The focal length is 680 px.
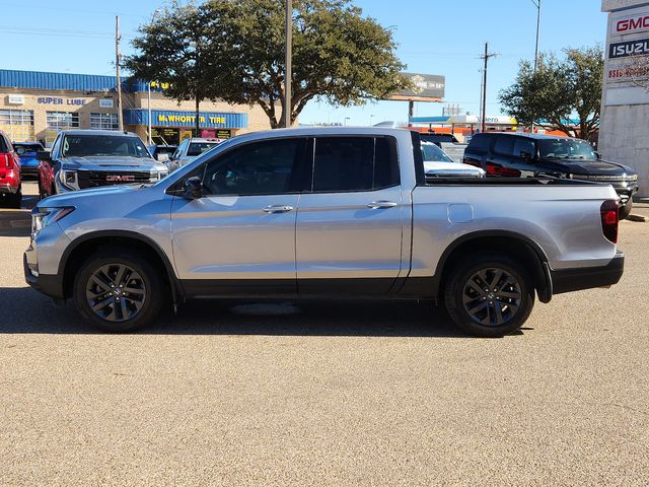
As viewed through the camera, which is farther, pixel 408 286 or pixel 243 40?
pixel 243 40

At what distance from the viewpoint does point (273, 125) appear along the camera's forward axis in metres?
32.1

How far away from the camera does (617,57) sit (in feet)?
73.6

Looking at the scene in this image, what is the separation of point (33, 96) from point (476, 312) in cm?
5908

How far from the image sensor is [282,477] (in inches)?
138

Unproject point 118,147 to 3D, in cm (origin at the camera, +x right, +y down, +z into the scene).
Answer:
(-409, -190, 1348)

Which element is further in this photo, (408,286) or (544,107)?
(544,107)

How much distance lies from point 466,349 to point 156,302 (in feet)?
9.13

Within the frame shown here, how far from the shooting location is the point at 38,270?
20.2 feet

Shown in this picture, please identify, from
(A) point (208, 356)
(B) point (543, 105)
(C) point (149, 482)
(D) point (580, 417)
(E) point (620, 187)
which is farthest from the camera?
(B) point (543, 105)

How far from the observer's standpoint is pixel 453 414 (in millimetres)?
4363

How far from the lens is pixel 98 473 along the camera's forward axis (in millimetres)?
3555

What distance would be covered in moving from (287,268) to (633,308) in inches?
155

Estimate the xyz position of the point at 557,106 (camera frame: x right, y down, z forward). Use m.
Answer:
(13.94, -8.23, 40.69)

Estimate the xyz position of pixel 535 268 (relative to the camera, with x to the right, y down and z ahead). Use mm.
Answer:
(1904, 224, 6117)

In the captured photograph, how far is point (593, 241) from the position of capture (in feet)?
20.0

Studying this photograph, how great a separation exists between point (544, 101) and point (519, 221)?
37.3 meters

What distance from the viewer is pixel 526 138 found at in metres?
15.9

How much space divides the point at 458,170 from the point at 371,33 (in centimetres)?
1854

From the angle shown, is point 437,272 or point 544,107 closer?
point 437,272

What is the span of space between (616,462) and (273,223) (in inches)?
131

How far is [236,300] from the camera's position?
759 cm

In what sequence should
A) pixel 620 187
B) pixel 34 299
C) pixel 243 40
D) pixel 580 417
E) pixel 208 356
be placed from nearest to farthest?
pixel 580 417 → pixel 208 356 → pixel 34 299 → pixel 620 187 → pixel 243 40
